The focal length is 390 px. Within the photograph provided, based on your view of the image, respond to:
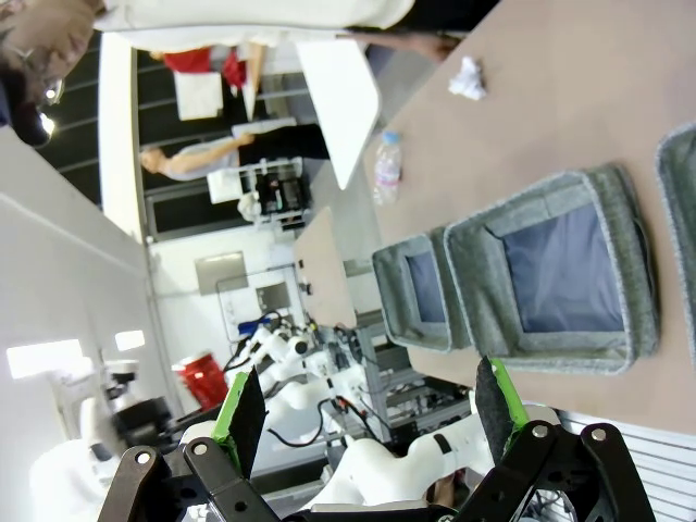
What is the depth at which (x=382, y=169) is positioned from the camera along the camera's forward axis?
854 mm

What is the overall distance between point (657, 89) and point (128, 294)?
4.913 m

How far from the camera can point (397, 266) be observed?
944mm

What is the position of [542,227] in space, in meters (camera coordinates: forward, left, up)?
(0.498, -0.270, 0.059)

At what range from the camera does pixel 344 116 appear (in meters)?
1.481

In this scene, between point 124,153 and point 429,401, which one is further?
point 124,153

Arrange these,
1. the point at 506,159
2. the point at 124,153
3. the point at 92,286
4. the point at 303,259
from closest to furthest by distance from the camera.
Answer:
the point at 506,159, the point at 303,259, the point at 92,286, the point at 124,153

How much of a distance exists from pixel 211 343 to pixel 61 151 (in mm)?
3561

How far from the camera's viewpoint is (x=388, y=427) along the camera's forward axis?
1868 millimetres

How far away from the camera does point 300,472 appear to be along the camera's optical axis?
16.217ft

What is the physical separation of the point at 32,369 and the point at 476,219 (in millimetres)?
2509

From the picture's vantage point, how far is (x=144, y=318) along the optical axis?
4.703 m

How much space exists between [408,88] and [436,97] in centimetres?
179.5

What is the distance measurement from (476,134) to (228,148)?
9.024 feet

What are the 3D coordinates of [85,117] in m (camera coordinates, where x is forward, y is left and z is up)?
(4.495, 3.667, 2.162)

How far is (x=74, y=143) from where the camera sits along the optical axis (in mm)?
4454

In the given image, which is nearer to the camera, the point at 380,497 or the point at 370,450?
the point at 380,497

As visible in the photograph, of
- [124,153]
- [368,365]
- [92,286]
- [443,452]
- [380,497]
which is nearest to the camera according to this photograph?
[380,497]

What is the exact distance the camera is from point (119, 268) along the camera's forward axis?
13.264ft

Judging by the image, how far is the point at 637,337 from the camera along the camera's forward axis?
12.58 inches

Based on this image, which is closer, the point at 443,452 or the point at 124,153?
the point at 443,452

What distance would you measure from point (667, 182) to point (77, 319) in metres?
3.471

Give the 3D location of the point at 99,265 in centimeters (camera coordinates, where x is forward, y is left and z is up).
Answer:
(343.0, 242.5, 4.9)
